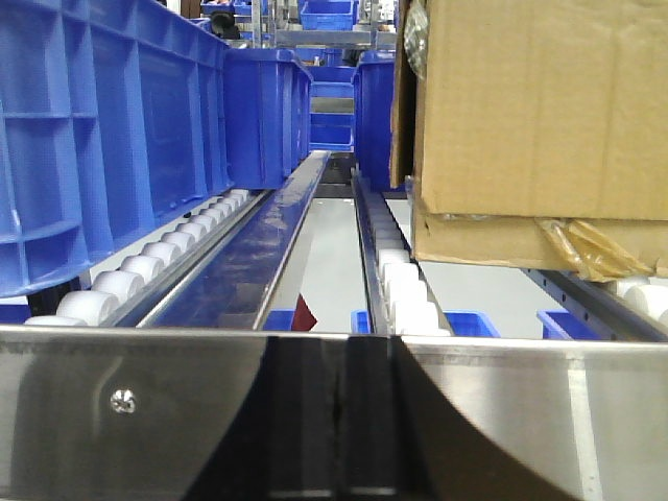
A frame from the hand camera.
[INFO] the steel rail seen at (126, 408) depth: 151 mm
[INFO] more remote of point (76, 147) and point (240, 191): point (240, 191)
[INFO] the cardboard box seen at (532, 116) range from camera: 303 mm
